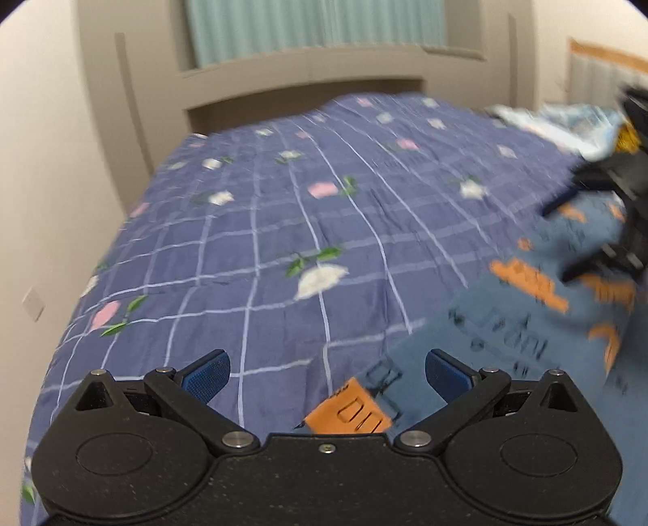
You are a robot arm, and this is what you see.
In the real scene, the surface at (350, 222) and the surface at (389, 83) are separated by 62.9 inches, point to point.
The depth at the surface at (350, 222) is 14.2 inches.
Of the surface at (143, 247) and the surface at (107, 139), the camera is closer to the surface at (143, 247).
Along the camera's viewing axis, the surface at (248, 139) is 31.3 inches out.
Of the surface at (356, 449) and the surface at (561, 177), the more distant from the viewpoint is the surface at (561, 177).
Measured from the camera, the surface at (389, 83) is 58.3 inches away.
The vector from the surface at (356, 449) to the surface at (107, 139) has a length of 73.0 inches.
The distance from the surface at (143, 247) to the surface at (248, 139) is 21.9 inches.
